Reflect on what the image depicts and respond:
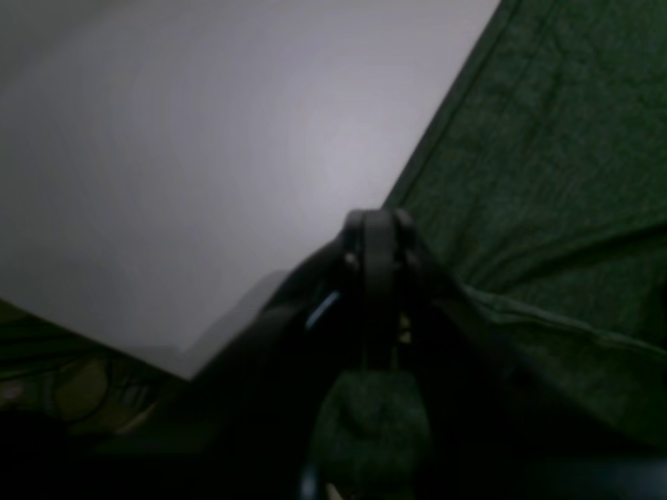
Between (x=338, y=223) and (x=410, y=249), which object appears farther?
(x=338, y=223)

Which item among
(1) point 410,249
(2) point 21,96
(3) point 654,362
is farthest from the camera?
(2) point 21,96

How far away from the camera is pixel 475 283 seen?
17.4cm

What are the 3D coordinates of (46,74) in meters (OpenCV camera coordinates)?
(-0.156, -0.097, 0.225)

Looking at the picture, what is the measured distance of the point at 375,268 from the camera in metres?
0.097

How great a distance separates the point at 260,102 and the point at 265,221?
65mm

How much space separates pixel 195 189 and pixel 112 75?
8.4 cm

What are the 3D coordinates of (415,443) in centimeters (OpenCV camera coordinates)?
(3.7, 8.6, 16.2)

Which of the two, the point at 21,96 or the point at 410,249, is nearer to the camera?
the point at 410,249

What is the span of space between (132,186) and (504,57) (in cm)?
20.6

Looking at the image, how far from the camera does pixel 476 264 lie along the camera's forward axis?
17.5 cm

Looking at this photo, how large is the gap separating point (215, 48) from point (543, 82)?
0.178 metres

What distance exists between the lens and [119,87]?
0.715 feet

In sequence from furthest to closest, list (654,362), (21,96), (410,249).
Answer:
(21,96) → (654,362) → (410,249)

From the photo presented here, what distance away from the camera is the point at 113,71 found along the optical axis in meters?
0.220

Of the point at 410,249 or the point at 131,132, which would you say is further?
the point at 131,132

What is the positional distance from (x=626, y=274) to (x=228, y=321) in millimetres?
194

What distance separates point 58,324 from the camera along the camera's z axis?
198mm

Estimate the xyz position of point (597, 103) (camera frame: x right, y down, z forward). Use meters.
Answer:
(0.138, -0.077, 0.183)

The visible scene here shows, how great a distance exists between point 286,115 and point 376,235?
0.411ft

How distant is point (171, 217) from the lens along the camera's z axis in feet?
0.656

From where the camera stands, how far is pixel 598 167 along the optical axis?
0.178 metres

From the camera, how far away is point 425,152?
189mm
